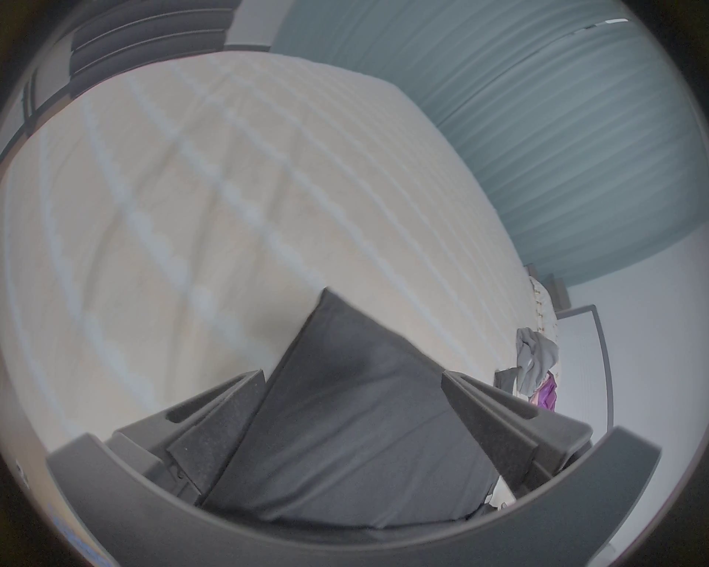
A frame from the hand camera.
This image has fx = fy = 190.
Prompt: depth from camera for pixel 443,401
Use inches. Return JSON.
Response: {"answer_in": 8.4}

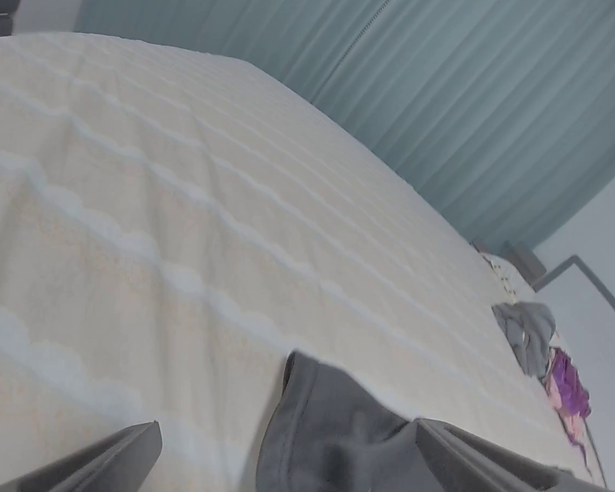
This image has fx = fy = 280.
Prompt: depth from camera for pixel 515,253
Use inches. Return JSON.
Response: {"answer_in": 66.0}

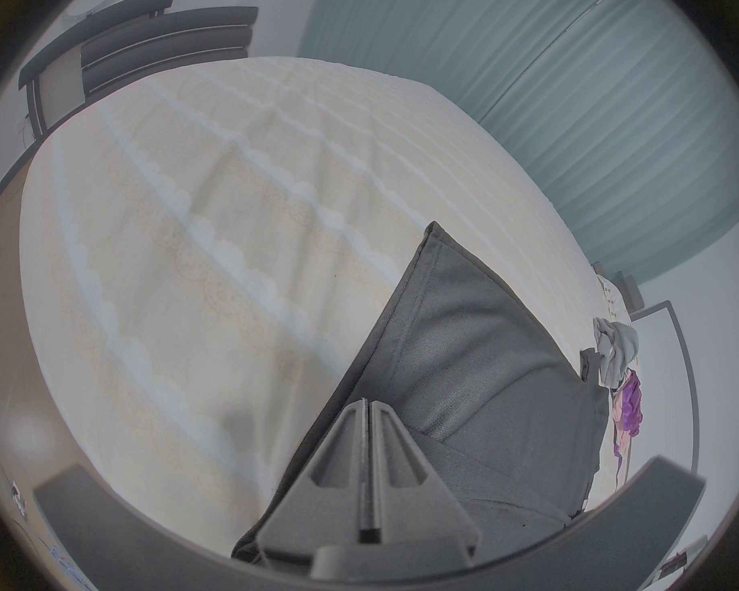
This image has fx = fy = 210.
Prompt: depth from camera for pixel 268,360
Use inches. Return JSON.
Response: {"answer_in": 4.0}

